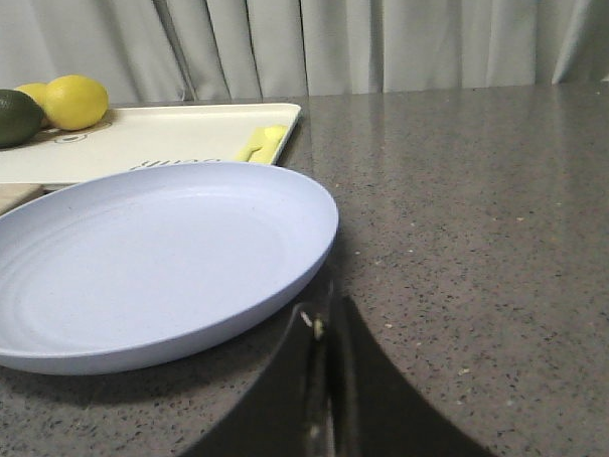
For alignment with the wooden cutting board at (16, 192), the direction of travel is left.
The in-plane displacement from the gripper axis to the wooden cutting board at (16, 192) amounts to 257 mm left and 68 mm down.
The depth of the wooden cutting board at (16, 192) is 420 mm.
